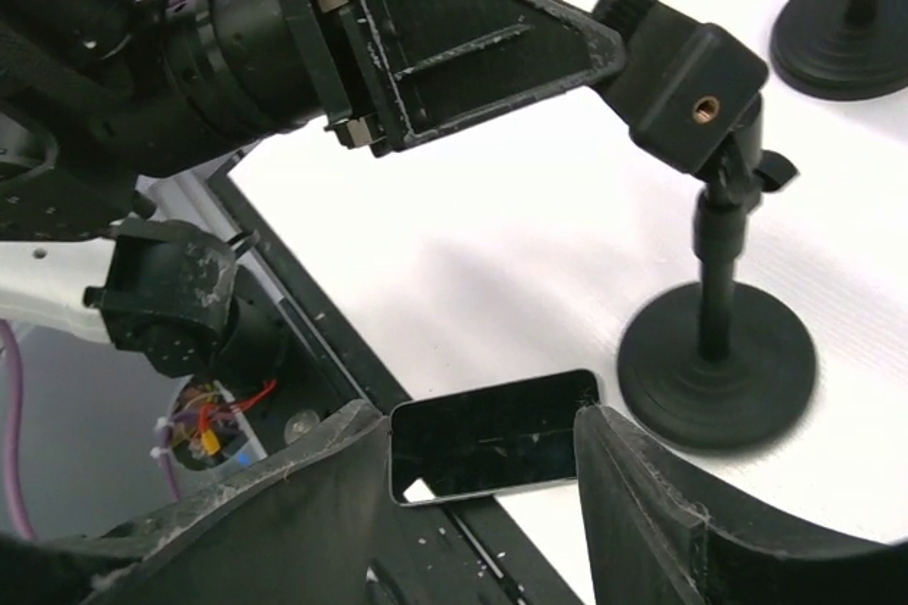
### Right or left: which way to slide the gripper toward the black base plate at (720, 406)?
right

### How far apart sideways are the gripper tips and the low stand at (715, 359), and in what direction in centimeters? Round it. Use signs: + is left.
-14

### Going 6 cm along the direction the fingers point: short of the black base plate at (720, 406) still? Answer yes or no.
yes

### Report the distance the phone at (482, 442) lies ahead of the fingertips along the gripper's heading. [centimeters] Round it.
13

### What is the forward (approach-axis) distance from the jaw tips to the low stand at (715, 359) in centimeters? Round it.
14

